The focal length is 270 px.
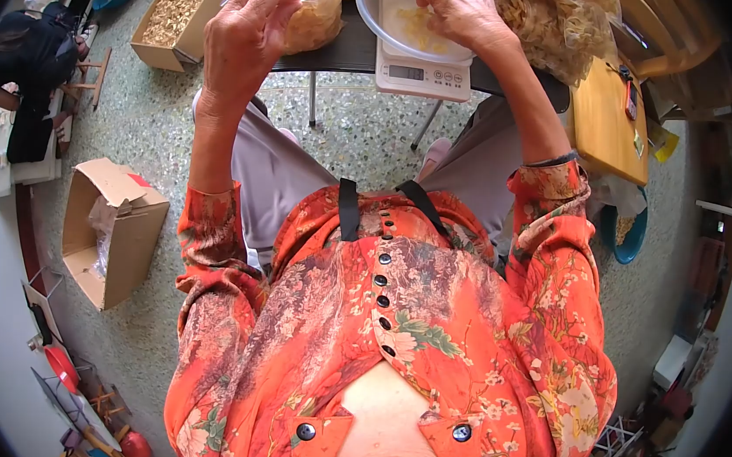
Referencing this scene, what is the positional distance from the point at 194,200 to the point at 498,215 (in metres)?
0.459

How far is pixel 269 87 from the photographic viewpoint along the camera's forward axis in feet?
2.567

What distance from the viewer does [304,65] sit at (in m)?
0.330

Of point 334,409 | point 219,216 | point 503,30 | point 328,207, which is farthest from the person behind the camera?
point 328,207

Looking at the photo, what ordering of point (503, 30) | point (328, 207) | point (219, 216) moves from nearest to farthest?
point (503, 30)
point (219, 216)
point (328, 207)

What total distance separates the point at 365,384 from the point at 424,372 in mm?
42

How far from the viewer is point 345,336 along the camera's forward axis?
208 mm

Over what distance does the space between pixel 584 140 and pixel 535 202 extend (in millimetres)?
392

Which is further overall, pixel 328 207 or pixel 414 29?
pixel 328 207

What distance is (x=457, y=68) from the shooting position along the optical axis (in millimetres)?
320

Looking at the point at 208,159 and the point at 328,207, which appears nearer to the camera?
the point at 208,159

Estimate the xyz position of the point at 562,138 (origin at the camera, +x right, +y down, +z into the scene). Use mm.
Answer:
(214, -95, 222)

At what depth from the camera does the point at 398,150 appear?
33.71 inches

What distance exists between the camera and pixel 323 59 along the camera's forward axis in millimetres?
330

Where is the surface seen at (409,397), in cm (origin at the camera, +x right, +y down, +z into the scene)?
(2.9, 10.8, 14.7)

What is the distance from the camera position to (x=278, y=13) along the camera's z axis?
0.565ft

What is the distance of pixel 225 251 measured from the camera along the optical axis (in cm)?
30.1

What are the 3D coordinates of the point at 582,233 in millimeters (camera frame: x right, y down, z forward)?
(221, 7, 210)

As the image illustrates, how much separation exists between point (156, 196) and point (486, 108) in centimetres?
107.1

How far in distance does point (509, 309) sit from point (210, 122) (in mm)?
339

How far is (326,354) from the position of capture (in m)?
0.196

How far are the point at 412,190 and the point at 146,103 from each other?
1.125 m
